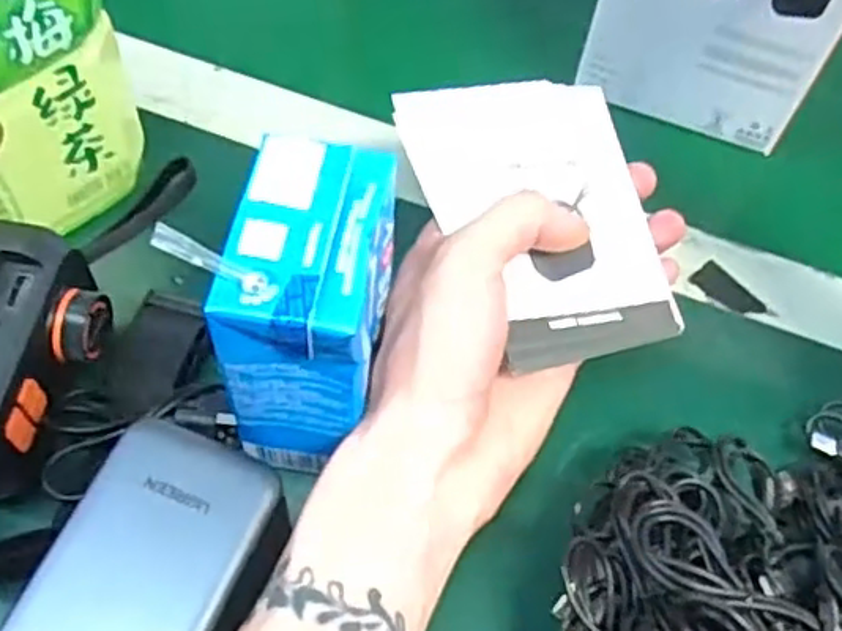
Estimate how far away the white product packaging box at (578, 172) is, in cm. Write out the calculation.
Edge pixels: (488, 85), (585, 360)
True size: about 10.7 cm
Apparent size = sqrt((585 - 488)^2 + (360 - 85)^2) = 292 px
Focal length: about 900 px
Depth = focal length * true size / apparent size = 900 * 10.7 / 292 = 33.0 cm
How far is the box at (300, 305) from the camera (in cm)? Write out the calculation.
Edge pixels: (338, 143), (272, 466)
True size: about 10.5 cm
Apparent size = sqrt((338 - 272)^2 + (466 - 143)^2) = 330 px
Depth = focal length * true size / apparent size = 900 * 10.5 / 330 = 28.6 cm
